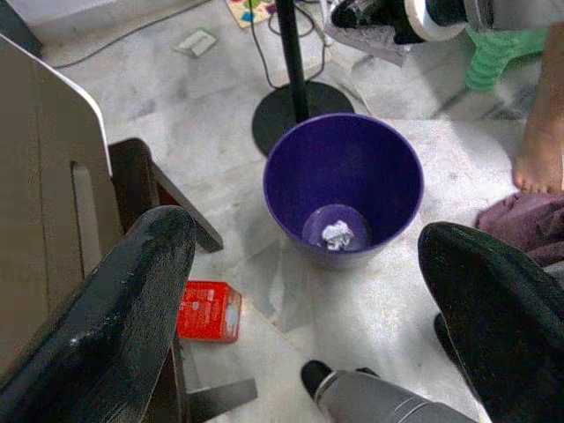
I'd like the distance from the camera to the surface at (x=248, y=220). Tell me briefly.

Close to 890 millimetres.

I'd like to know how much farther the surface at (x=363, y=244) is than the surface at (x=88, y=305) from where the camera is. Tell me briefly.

753 millimetres behind.

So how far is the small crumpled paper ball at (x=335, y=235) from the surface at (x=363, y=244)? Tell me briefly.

approx 69 millimetres

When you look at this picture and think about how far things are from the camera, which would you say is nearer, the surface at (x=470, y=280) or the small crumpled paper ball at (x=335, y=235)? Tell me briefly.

The surface at (x=470, y=280) is closer.

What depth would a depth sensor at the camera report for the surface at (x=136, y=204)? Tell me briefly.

Close to 469 millimetres.

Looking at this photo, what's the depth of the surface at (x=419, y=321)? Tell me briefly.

Somewhere near 753 millimetres.

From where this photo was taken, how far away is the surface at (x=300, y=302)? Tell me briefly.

I'd say 801 millimetres.

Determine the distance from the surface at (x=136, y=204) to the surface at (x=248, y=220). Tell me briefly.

434 millimetres

